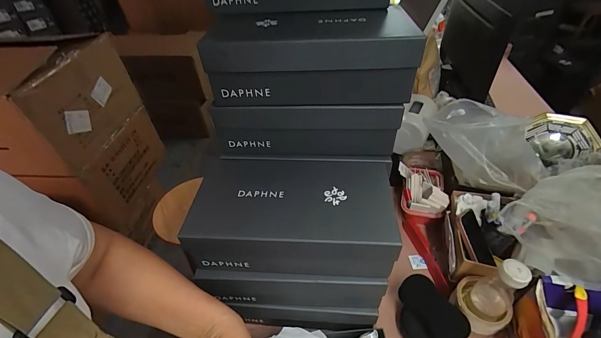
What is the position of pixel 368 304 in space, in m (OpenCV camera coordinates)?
(0.113, 0.225, 0.483)

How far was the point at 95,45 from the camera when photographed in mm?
1018

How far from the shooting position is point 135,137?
125.1cm

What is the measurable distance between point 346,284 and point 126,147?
113.0 cm

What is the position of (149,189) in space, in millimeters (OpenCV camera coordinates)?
(-745, 100, 1426)

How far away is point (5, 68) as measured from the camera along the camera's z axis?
765 millimetres

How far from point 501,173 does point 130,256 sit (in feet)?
2.338

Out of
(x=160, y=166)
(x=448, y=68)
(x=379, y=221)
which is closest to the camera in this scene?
(x=379, y=221)

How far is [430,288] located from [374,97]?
0.380m

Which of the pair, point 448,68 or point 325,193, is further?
point 448,68

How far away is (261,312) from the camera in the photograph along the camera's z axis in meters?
0.524

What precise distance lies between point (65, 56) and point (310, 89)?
91.1 centimetres

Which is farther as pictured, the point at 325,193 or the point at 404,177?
the point at 404,177

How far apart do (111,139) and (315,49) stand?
102.1cm

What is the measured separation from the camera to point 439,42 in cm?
139.4

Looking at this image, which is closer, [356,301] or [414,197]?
[356,301]

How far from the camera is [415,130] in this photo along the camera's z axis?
2.824 ft

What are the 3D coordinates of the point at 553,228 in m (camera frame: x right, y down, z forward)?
(0.453, 0.106, 0.519)

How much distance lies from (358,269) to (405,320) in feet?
0.699

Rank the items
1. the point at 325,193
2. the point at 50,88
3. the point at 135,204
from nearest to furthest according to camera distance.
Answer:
1. the point at 325,193
2. the point at 50,88
3. the point at 135,204

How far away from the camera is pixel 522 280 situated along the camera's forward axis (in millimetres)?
433

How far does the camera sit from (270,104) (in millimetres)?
446

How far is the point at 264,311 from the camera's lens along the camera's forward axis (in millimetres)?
521
